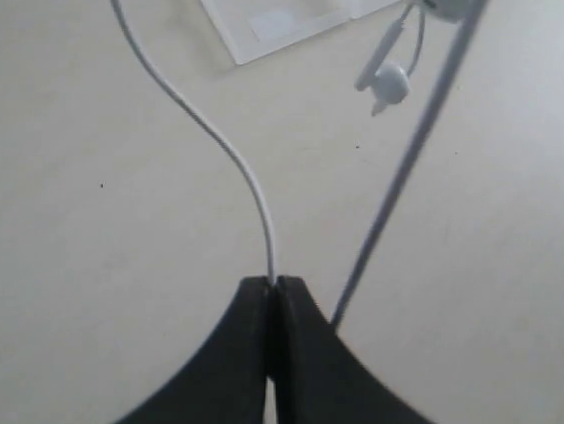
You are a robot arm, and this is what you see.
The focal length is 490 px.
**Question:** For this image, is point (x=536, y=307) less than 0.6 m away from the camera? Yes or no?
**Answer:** yes

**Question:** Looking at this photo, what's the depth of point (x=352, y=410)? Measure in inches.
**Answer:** The depth is 2.7 in.

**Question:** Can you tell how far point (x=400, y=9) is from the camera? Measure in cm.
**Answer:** That's 36.4 cm.

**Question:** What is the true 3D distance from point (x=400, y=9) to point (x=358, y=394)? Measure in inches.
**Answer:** approx 13.8 in

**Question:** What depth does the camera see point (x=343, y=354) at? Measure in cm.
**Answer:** It's about 8.5 cm away.

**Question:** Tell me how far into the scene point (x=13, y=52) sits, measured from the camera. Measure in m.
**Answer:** About 0.330 m.

